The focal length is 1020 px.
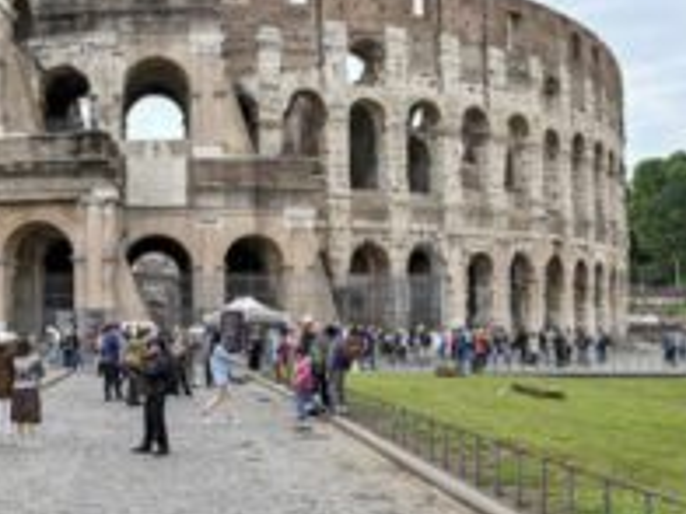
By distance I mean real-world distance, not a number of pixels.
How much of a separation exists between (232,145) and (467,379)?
10377mm

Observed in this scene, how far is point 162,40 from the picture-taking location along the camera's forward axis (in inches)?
1201

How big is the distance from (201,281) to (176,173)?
126 inches

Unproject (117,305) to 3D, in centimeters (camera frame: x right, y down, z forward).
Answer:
(-573, 125, 2538)

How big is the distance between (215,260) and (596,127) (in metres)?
22.2

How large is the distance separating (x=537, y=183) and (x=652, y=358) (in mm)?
7539

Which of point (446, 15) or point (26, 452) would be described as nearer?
point (26, 452)

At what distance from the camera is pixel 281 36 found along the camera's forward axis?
3416cm

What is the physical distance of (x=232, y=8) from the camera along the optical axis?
3366 cm

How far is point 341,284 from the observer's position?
107ft

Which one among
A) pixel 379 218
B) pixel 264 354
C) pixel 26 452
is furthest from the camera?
pixel 379 218

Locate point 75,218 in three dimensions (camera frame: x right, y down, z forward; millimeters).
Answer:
(-6783, -973, 25143)

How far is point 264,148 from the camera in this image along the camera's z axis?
33.5 meters

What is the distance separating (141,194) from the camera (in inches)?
1137

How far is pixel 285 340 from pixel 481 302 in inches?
729

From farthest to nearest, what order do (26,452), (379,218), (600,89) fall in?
1. (600,89)
2. (379,218)
3. (26,452)

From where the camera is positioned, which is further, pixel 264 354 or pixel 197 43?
pixel 197 43

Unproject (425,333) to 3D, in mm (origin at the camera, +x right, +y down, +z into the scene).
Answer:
(2364, 2361, 32759)

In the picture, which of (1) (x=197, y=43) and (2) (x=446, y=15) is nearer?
(1) (x=197, y=43)

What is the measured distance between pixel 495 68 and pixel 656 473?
30163 mm

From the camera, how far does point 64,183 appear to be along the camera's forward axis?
2501 centimetres

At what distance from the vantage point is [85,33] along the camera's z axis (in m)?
30.6

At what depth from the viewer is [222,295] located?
28884mm
